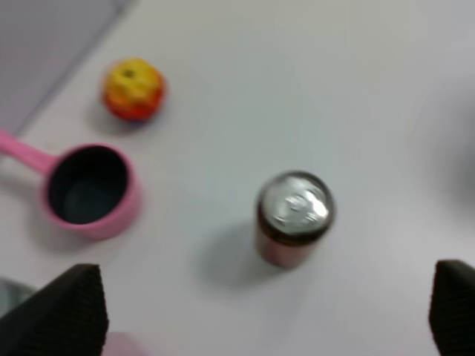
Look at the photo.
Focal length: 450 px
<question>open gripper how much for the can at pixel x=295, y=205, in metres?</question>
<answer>Roughly 0.059 m</answer>
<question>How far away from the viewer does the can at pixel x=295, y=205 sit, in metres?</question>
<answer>Roughly 0.349 m</answer>
